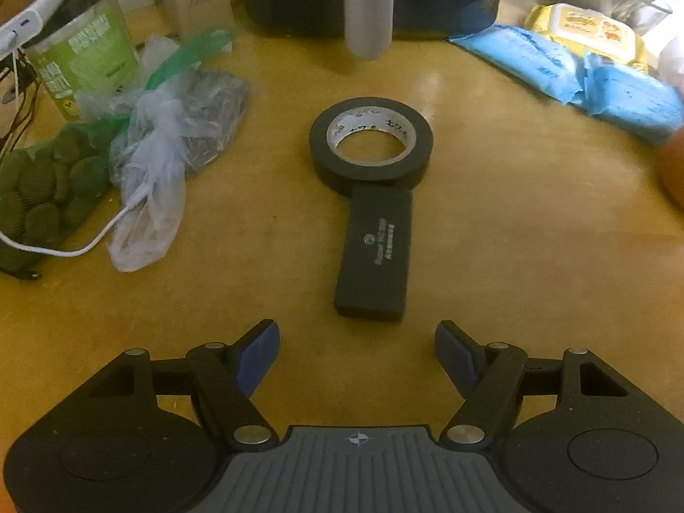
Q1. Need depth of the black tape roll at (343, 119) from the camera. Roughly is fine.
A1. The camera is 21 centimeters from the black tape roll at (343, 119).

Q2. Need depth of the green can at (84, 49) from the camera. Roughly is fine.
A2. The camera is 19 centimeters from the green can at (84, 49).

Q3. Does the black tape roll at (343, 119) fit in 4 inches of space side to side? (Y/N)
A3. Y.

